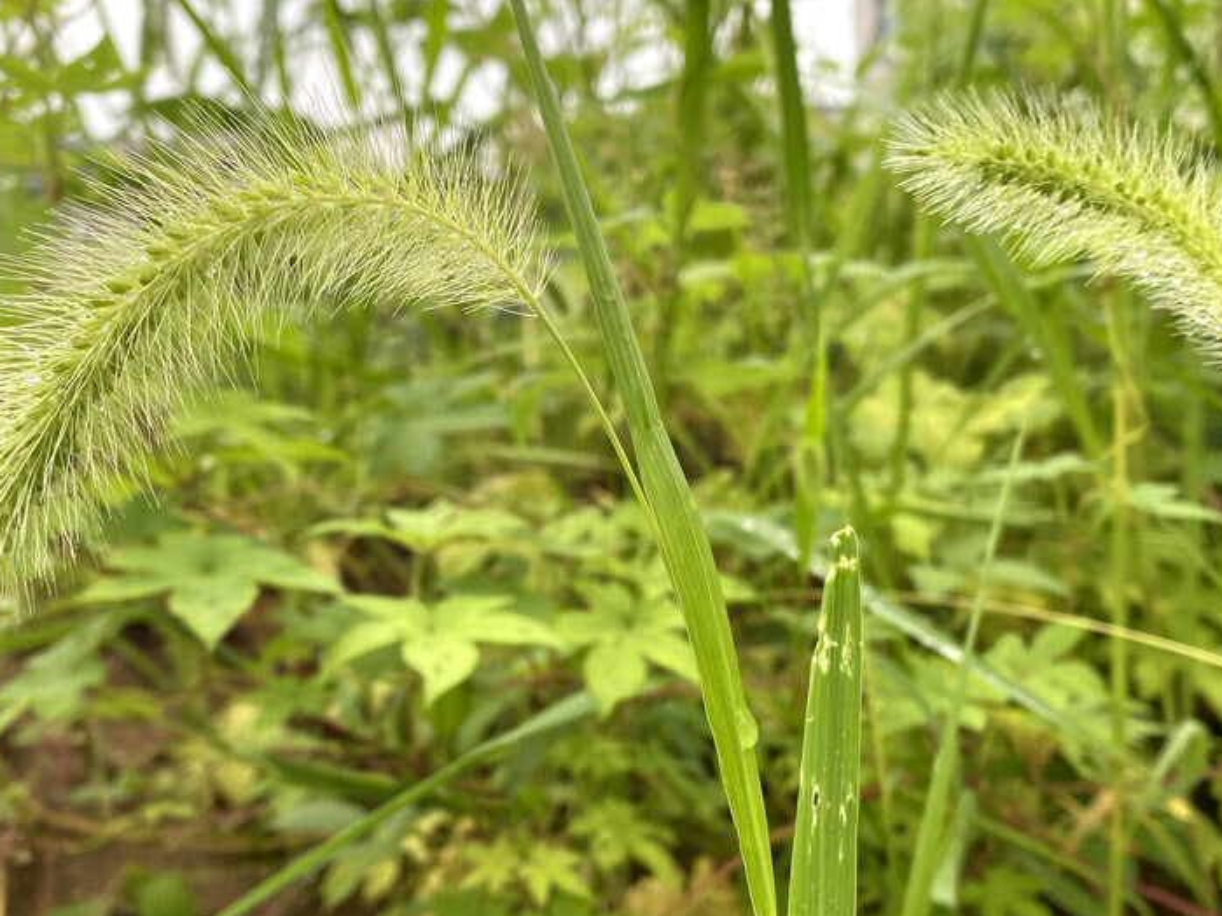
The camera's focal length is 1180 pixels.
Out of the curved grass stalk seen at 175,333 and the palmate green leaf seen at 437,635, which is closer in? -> curved grass stalk
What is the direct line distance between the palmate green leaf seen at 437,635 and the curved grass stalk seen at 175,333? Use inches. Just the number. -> 4.6
